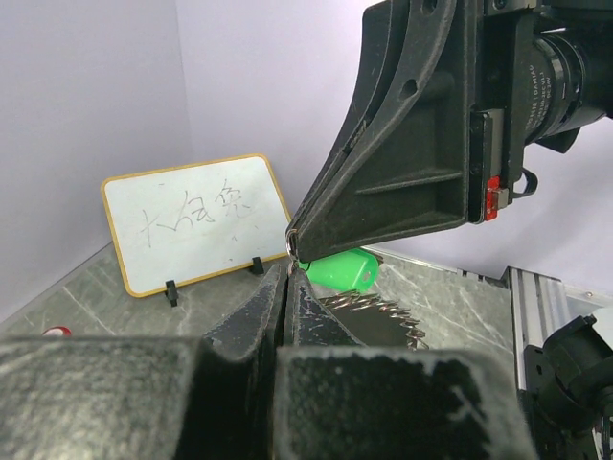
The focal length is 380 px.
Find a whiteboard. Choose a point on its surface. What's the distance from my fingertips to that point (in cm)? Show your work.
Where the fingertips would meet: at (308, 279), depth ≈ 14.9 cm
Whiteboard: at (188, 224), depth ≈ 64.2 cm
Forward = object depth − fingertip depth = 64.2 − 14.9 = 49.3 cm
Right of the fingertips ≈ -20.2 cm
Down from the fingertips ≈ -3.2 cm
Straight-line distance = √(forward² + right² + down²) = √(49.3² + (-20.2)² + (-3.2)²) = 53.4 cm
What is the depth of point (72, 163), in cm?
60.7
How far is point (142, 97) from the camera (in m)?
0.69
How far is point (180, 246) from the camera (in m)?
0.62
